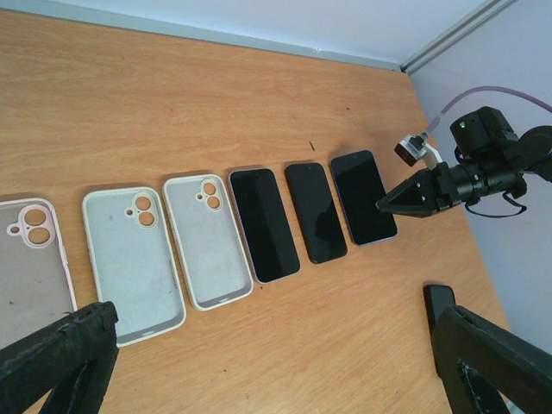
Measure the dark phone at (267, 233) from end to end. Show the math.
Actual span ≈ 14.3 cm
Opposite edges: (249, 170), (280, 277)
Span in pixels = sqrt((280 - 249)^2 + (277 - 170)^2) = 111 px
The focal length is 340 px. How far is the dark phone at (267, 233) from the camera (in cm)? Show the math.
Distance from the camera = focal length * actual span / span in pixels = 340 * 14.3 / 111 = 43.8 cm
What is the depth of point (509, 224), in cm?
71.2
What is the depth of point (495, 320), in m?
0.676
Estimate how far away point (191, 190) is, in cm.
39.7
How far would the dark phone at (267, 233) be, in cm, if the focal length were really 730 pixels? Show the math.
Distance from the camera = focal length * actual span / span in pixels = 730 * 14.3 / 111 = 94.0 cm
